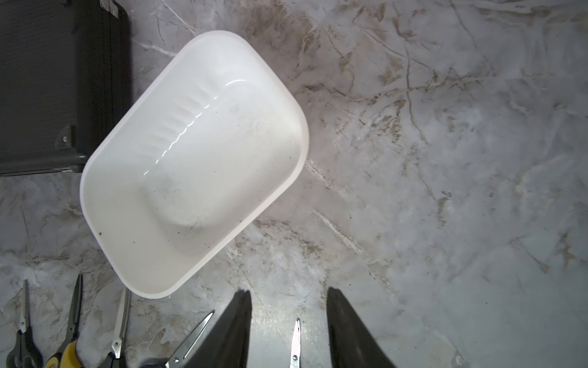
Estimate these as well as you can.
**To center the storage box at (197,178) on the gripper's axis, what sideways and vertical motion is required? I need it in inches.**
left by 4.9 in and down by 1.1 in

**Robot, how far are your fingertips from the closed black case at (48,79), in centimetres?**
36.2 cm

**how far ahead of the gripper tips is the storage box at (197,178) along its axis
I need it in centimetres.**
18.1 cm

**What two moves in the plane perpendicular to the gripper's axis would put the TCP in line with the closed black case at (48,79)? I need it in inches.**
left by 11.3 in and up by 3.2 in

